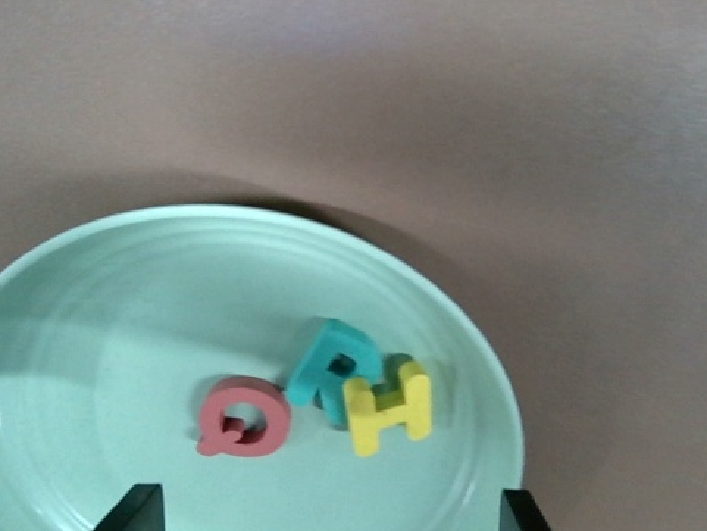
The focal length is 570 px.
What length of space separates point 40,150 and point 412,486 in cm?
17.8

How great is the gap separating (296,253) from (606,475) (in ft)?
0.527

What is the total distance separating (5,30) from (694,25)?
0.196m

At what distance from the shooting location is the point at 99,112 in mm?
176

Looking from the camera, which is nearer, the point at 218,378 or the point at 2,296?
the point at 2,296

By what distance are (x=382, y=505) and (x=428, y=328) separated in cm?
8.7

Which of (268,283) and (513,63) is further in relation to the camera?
(268,283)

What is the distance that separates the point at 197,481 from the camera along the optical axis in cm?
22.8

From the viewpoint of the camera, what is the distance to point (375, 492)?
22.7 cm

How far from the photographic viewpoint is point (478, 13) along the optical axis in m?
0.164

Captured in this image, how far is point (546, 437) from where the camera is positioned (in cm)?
22.2

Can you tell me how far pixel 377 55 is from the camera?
168mm

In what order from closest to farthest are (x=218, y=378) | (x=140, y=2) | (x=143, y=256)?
(x=140, y=2) → (x=143, y=256) → (x=218, y=378)

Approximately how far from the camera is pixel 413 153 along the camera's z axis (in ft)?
0.588

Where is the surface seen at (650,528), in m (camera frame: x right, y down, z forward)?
(0.132, 0.117, 0.241)

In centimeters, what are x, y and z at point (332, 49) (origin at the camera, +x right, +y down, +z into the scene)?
(-0.6, -6.2, 16.8)

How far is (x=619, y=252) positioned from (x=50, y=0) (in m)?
0.189

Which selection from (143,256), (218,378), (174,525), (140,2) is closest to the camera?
(140,2)

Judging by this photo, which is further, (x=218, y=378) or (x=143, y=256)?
(x=218, y=378)

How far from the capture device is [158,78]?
0.172m

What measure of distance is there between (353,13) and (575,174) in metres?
0.084

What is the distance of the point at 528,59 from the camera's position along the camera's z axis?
168mm

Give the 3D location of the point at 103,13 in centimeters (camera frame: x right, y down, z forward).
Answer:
(-7.0, -7.0, 16.5)
